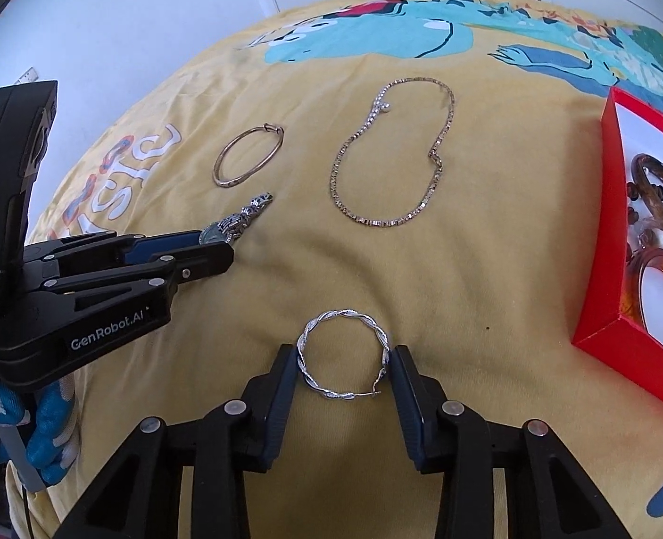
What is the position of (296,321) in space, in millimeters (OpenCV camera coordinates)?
(-16, 23, 129)

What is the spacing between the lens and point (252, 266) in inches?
6.02

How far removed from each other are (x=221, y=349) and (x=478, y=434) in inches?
4.58

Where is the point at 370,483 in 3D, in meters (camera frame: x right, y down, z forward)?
(0.014, 0.079, 0.085)

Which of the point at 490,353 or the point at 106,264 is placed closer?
the point at 490,353

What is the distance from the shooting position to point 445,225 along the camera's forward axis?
133mm

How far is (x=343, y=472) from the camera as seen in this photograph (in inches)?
3.55

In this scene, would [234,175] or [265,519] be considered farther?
[234,175]

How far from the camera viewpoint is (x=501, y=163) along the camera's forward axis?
0.140 m

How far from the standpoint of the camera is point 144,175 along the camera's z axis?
0.837 feet

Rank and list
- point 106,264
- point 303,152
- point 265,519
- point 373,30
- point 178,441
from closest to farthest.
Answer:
1. point 178,441
2. point 265,519
3. point 106,264
4. point 303,152
5. point 373,30

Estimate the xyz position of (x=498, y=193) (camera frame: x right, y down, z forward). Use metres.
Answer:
(0.088, -0.041, 0.132)

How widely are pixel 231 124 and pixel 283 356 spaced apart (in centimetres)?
24.5

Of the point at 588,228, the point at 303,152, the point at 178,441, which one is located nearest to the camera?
the point at 178,441

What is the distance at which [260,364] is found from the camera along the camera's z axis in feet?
0.402

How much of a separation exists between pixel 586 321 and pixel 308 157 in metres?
0.186

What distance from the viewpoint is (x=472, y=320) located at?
10.7 centimetres

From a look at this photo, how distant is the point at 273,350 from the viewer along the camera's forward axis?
12.5 cm

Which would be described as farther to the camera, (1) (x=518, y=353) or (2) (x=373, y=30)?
(2) (x=373, y=30)

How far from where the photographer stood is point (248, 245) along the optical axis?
6.40 inches

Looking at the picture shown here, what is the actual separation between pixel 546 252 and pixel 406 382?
91 millimetres

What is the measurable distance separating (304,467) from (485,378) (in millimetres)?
78

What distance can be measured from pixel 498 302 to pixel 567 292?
3.6 centimetres
